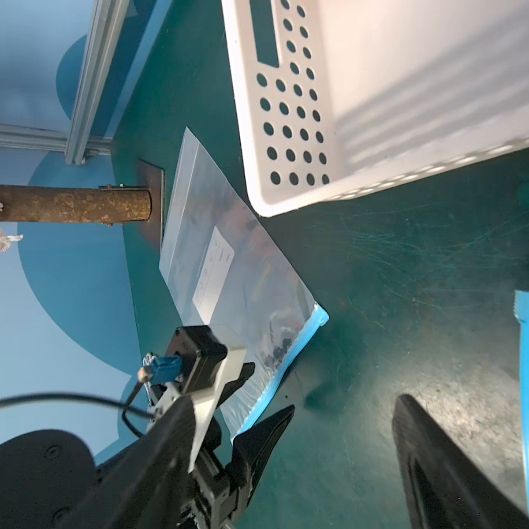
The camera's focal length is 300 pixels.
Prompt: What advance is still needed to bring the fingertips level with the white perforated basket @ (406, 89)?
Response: roughly 15cm

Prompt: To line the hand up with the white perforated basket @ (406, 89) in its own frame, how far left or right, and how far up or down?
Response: right 7cm / up 9cm

